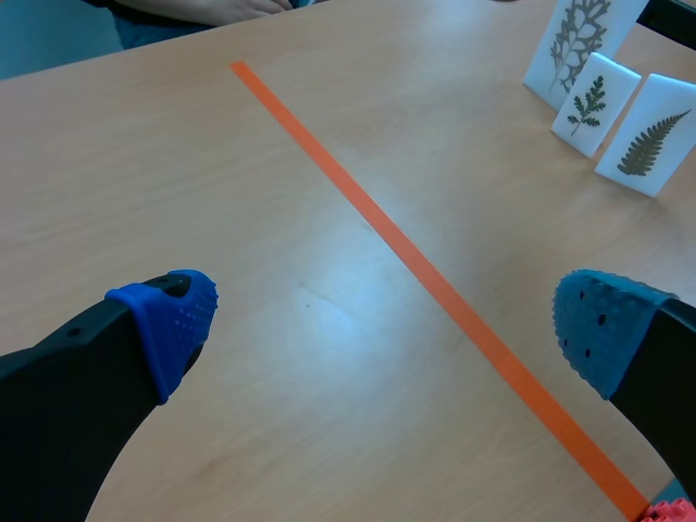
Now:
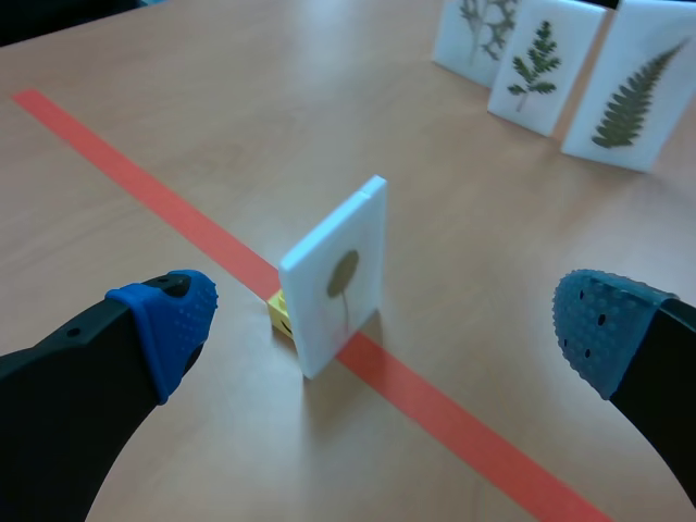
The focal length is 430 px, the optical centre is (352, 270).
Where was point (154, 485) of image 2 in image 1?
[300, 294]
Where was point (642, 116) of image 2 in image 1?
[654, 157]
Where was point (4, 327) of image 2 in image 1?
[230, 205]
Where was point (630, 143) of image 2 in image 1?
[644, 174]
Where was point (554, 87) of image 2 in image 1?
[598, 123]
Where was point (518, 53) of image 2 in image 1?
[578, 94]
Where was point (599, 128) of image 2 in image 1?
[623, 159]
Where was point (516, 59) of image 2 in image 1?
[576, 97]
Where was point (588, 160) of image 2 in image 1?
[613, 181]
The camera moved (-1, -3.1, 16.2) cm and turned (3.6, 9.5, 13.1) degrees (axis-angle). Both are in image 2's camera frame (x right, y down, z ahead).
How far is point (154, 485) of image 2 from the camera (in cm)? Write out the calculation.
Same point in image 1: (300, 294)
Lens distortion: small
Corrected for the turn = (300, 294) rotated by (-3.6, -9.5, -13.1) degrees = (236, 342)
Disparity in y = 342 - 485 = -143 px
Pixels from centre = 342 - 270 = 72 px
Depth = (focal length * move down - pixels from centre * move ahead) / disparity = (430 * (-3.1) - 72 * 16.2) / (-143) = (-1333 - 1166.4) / (-143) = -2499.4 / (-143) = 17.5 cm
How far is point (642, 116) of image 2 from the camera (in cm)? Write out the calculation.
Same point in image 1: (654, 157)
Lens distortion: small
Corrected for the turn = (654, 157) rotated by (-3.6, -9.5, -13.1) degrees = (528, 143)
Disparity in x = 528 - 642 = -114 px
Pixels from centre = 528 - 352 = 176 px
Depth = (focal length * move right - pixels from centre * move ahead) / disparity = (430 * (-1) - 176 * 16.2) / (-114) = (-430 - 2851.2) / (-114) = -3281.2 / (-114) = 28.8 cm
